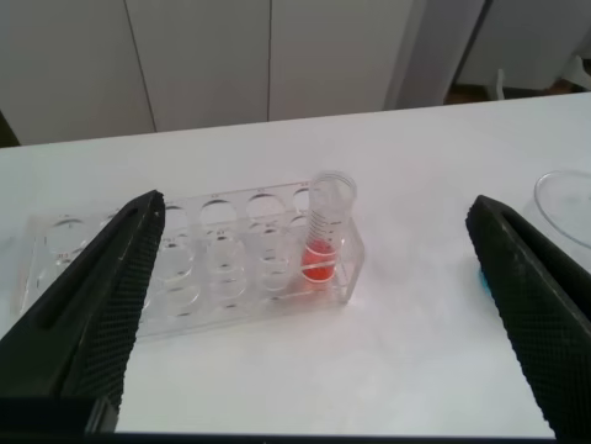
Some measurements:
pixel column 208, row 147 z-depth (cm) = 44.7
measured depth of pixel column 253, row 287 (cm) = 32.2
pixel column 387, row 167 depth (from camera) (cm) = 44.7
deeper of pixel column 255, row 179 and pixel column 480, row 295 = pixel column 255, row 179
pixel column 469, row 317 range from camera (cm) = 34.3
